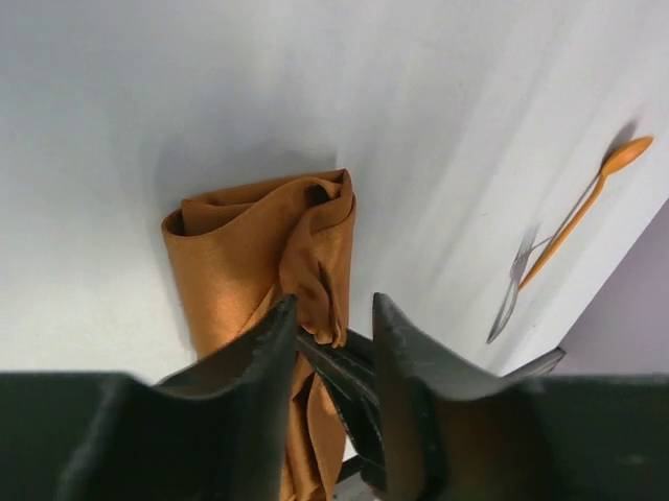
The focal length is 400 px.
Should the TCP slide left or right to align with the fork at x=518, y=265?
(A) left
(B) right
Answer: B
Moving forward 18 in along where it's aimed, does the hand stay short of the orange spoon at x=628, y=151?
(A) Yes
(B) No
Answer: B
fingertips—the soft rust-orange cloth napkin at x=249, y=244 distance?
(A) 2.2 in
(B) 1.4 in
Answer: B
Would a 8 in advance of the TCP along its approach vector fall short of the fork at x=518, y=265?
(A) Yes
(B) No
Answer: B
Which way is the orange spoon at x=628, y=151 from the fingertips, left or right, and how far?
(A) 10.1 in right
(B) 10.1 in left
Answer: A
